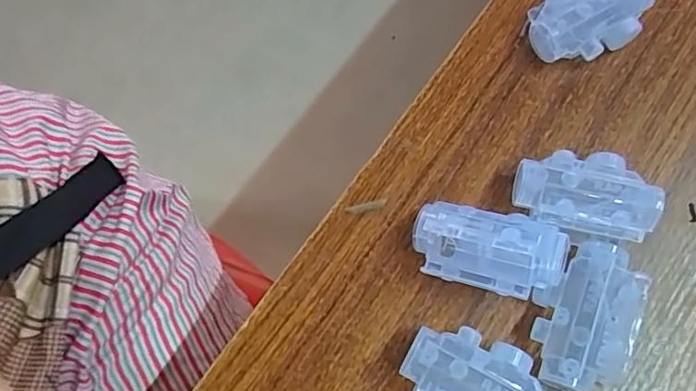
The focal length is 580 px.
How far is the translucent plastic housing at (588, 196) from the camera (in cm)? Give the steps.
Opposite edges: (511, 193), (665, 201)
Actual size ≈ 7.7 cm
Apparent size = √((665 − 511)² + (201 − 193)²) = 154 px
Distance = focal length × actual size / apparent size = 580 × 7.7 / 154 = 29.0 cm
